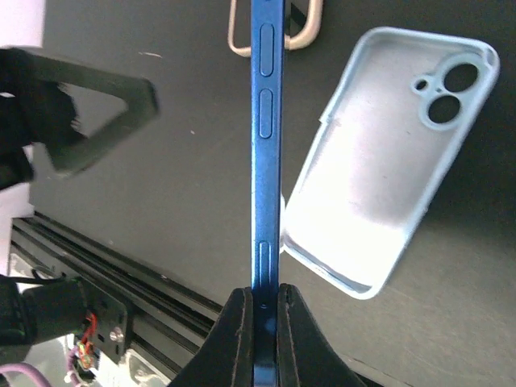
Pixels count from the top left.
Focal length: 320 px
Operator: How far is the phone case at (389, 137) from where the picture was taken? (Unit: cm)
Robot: 18.6 cm.
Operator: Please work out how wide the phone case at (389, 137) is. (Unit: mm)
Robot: That'd be about 80 mm.
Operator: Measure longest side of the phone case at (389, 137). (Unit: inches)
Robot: Approximately 6.0 in.
